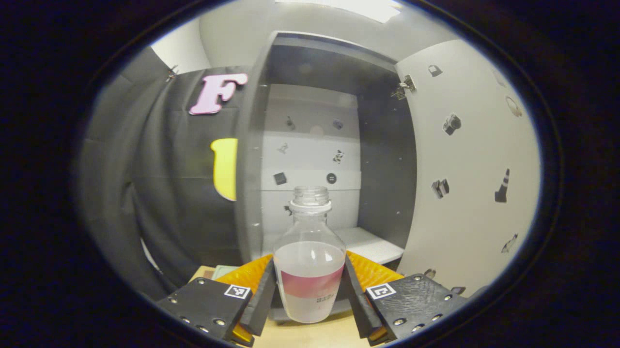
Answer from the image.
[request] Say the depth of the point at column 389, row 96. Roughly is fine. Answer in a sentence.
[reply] The point at column 389, row 96 sits 40 centimetres from the camera.
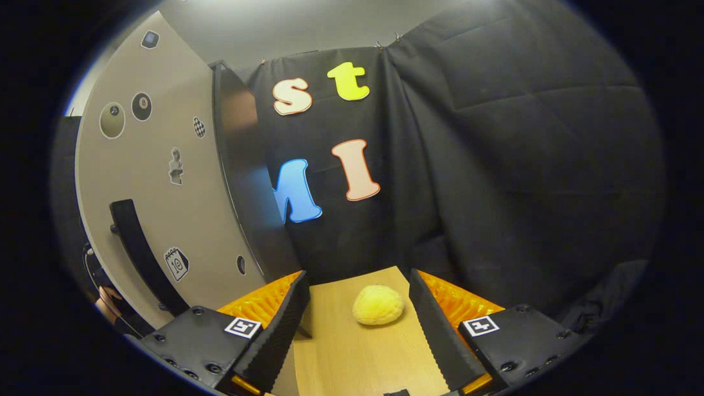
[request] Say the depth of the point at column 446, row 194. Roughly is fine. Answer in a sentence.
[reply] The point at column 446, row 194 sits 74 centimetres from the camera.
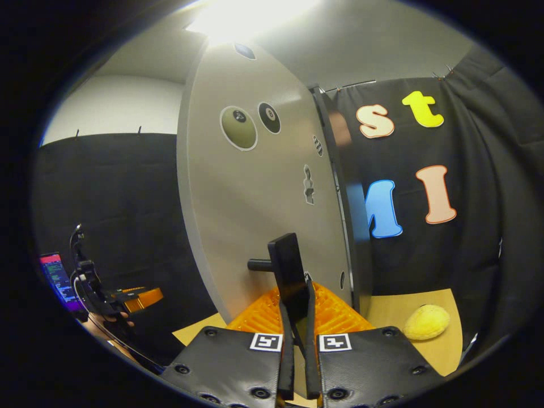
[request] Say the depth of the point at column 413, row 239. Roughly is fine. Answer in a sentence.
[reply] The point at column 413, row 239 sits 62 centimetres from the camera.
